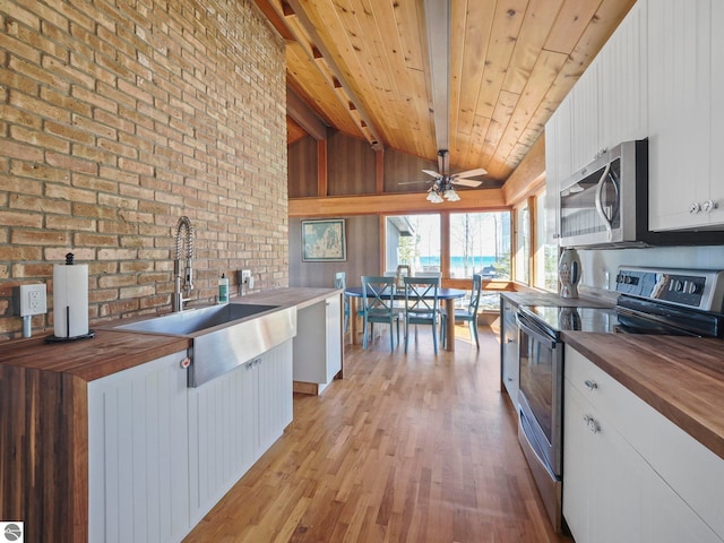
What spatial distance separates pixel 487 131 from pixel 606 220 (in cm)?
267

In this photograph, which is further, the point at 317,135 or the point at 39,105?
the point at 317,135

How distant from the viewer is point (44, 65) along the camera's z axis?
4.09 feet

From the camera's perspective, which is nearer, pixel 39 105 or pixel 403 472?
pixel 39 105

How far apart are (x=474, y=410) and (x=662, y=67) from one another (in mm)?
2242

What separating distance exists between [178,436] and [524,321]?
175 cm

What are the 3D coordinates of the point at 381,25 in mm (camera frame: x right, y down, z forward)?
(150, -1863, 2480)

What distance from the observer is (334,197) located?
5973mm

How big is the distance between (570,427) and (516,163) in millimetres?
3895

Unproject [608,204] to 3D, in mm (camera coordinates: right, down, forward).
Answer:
(1088, -298, 1448)

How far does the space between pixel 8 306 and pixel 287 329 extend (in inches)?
45.5

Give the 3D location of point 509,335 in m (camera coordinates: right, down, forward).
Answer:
(1.09, 0.47, 2.41)

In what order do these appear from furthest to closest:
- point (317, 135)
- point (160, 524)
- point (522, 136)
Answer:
point (317, 135)
point (522, 136)
point (160, 524)

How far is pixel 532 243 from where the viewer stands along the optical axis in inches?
170

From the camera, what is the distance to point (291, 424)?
2.27 metres

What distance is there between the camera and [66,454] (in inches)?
32.8

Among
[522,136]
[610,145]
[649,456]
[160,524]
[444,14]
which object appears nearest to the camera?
[649,456]

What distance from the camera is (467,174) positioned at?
13.4 ft

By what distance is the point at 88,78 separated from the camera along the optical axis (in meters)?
1.41

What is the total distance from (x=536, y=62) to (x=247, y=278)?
2.57 metres

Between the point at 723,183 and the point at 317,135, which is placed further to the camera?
the point at 317,135

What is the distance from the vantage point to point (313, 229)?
20.4ft

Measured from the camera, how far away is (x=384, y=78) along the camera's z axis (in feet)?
10.9
